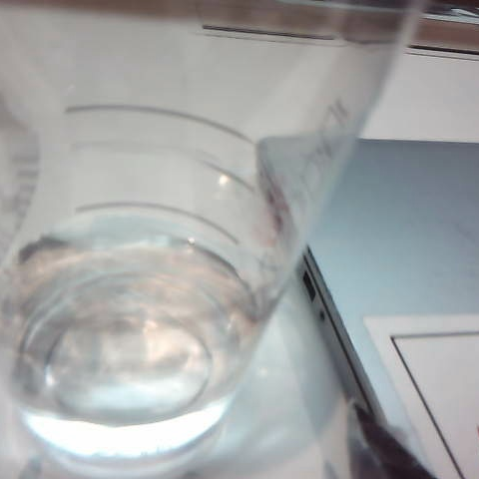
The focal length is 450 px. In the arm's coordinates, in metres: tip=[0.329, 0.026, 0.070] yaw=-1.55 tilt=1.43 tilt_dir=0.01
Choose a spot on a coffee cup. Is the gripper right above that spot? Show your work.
Coffee cup: pixel (145, 280)
Where the gripper would land: below the image
Gap right in the image: about -0.015 m
Gap up in the image: about 0.079 m
Image right, in the arm's axes = (cos(yaw), sin(yaw)) = (cos(-1.55), sin(-1.55)) = (0.021, -1.000)
Image up, in the arm's axes = (-sin(yaw), cos(yaw)) = (1.000, 0.021)
Move = gap right * image right + gap up * image up = -0.015 * (0.021, -1.000) + 0.079 * (1.000, 0.021) = (0.079, 0.017) m
Goal = tip + move = (0.329, 0.026) + (0.079, 0.017) = (0.408, 0.043) m
Distance to move = sqrt(0.079^2 + 0.017^2) = 0.081 m
Lined up (within 0.02 m)? 0.081 >= 0.02, so no
